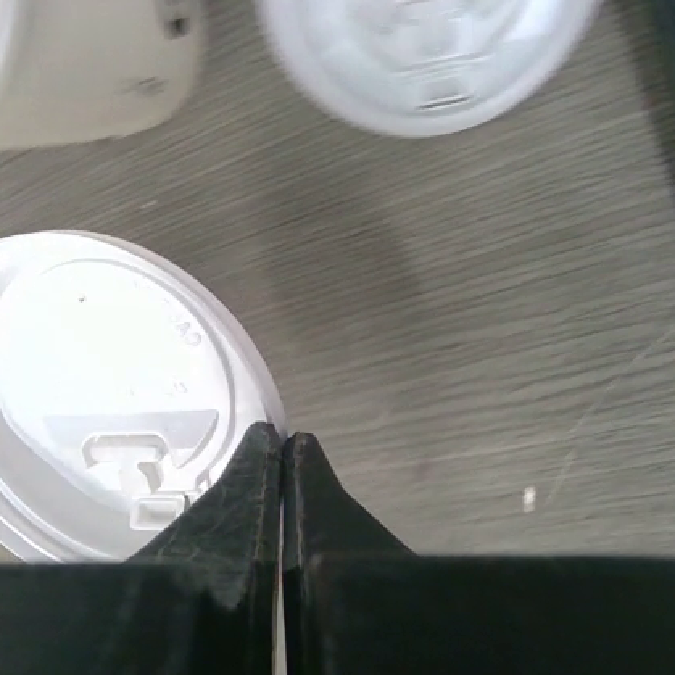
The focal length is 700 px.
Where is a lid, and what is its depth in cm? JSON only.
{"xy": [418, 49], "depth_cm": 19.5}
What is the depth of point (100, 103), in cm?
18.8
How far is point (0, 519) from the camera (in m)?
0.171
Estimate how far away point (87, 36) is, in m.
0.165
